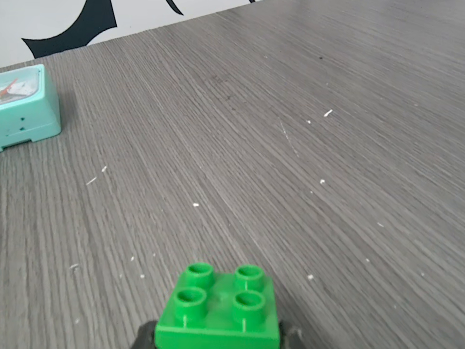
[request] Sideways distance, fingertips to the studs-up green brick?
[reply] Best guess: 0.1 inches to the left.
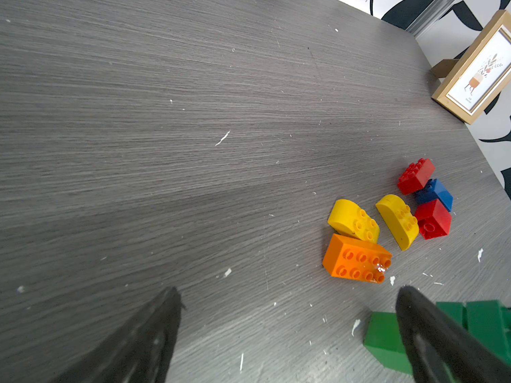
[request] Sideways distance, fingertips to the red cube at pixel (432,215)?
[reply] Best guess: 7.6 inches to the right.
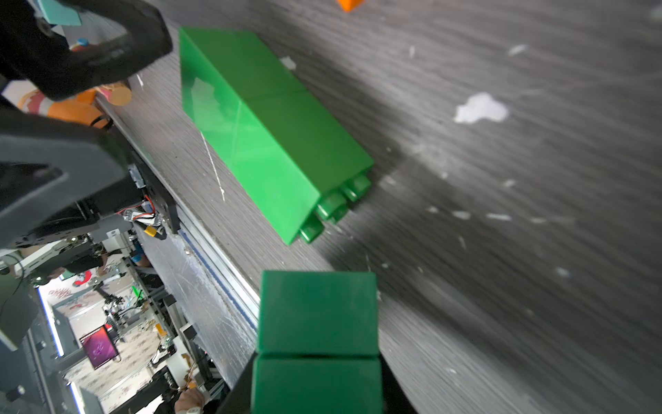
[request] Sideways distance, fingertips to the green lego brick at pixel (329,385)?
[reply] Best guess: 0.1 inches to the right.
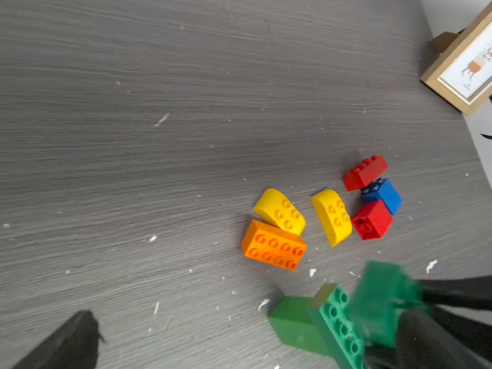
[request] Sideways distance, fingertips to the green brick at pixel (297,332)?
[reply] Best guess: 2.0 inches to the right.
